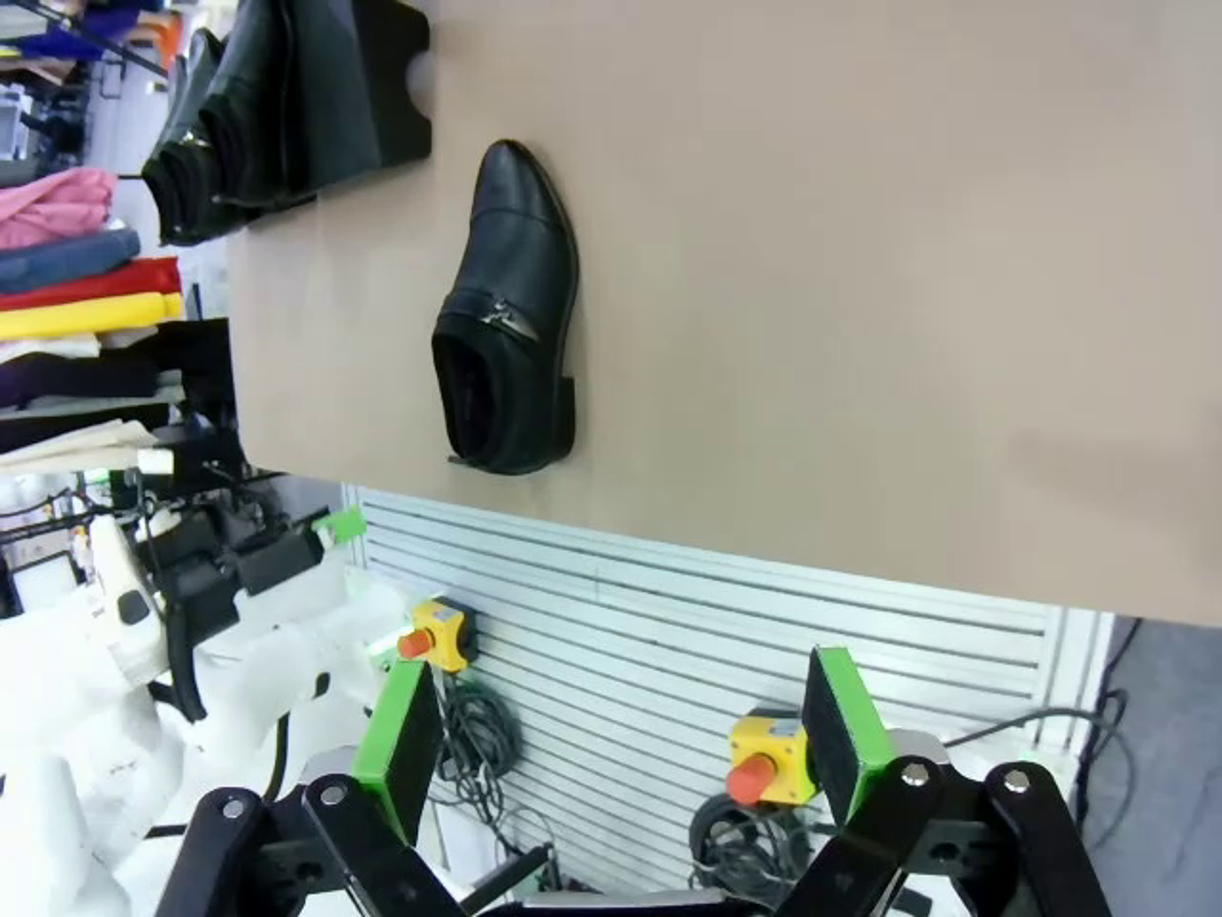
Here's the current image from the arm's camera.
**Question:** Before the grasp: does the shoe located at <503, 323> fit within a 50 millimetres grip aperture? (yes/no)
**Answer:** No.

